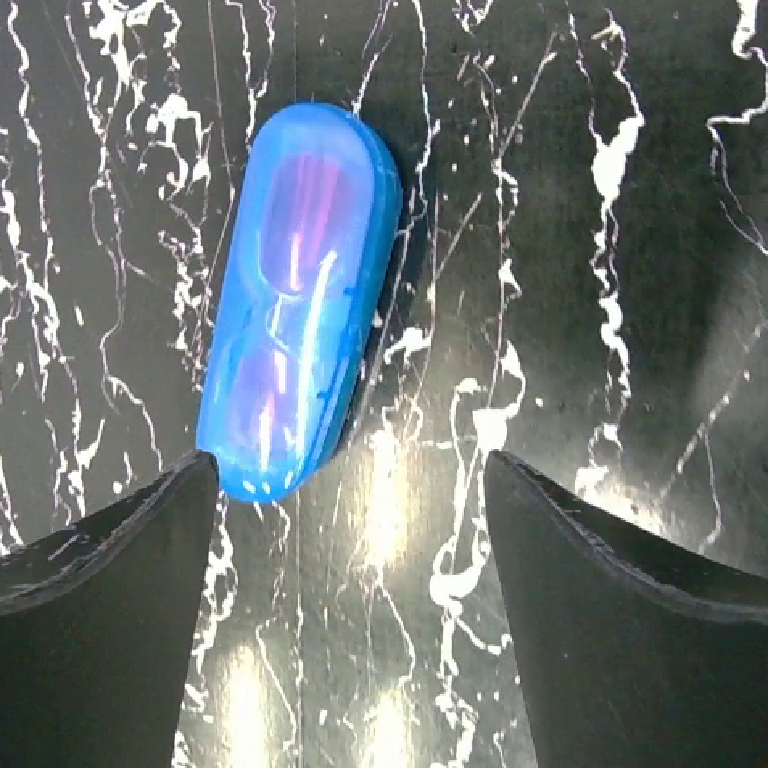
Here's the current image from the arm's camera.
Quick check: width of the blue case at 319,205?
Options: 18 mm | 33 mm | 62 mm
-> 62 mm
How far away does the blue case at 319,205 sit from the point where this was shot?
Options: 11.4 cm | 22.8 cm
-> 22.8 cm
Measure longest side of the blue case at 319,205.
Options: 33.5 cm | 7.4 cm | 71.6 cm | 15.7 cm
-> 15.7 cm
